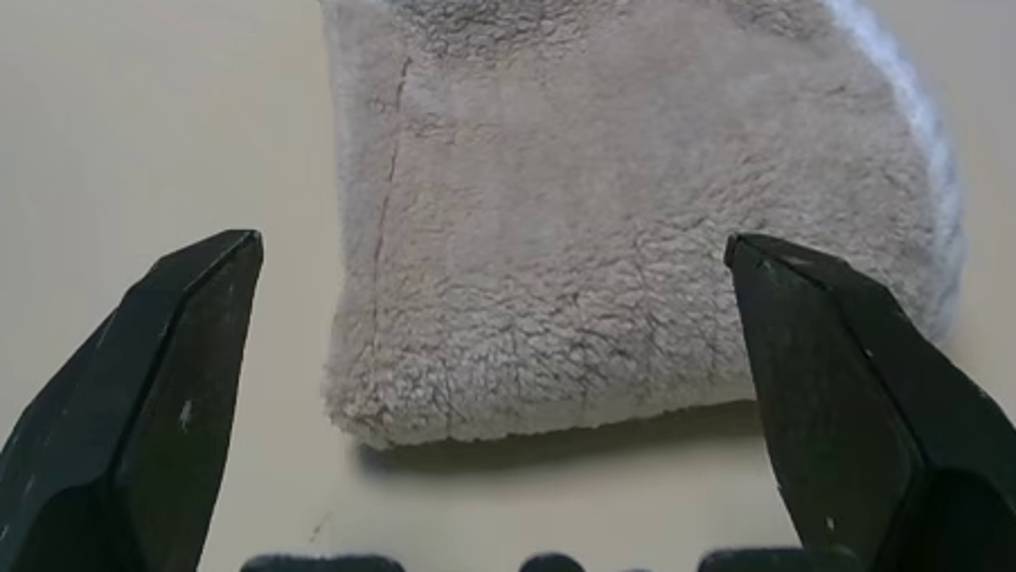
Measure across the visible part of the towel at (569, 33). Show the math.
Real size ≈ 13.8 cm
Edges: (328, 44), (875, 21)
Size in the image = √((875 − 328)² + (44 − 21)²) = 547 px
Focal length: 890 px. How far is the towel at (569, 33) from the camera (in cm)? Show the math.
Distance from the camera = focal length × real size / size in the image = 890 × 13.8 / 547 = 22.5 cm
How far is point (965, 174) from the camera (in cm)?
25.2
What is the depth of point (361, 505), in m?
0.179
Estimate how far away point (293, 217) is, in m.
0.232
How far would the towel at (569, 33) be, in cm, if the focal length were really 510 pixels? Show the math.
Distance from the camera = focal length × real size / size in the image = 510 × 13.8 / 547 = 12.9 cm
